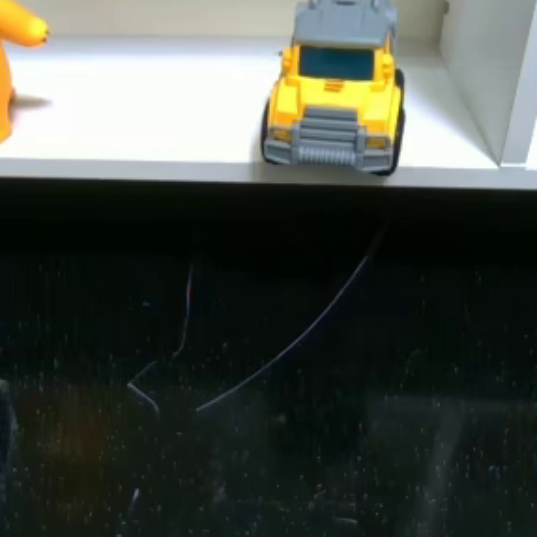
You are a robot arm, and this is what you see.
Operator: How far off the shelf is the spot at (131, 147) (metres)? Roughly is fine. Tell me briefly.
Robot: Its height is 0.00 m.
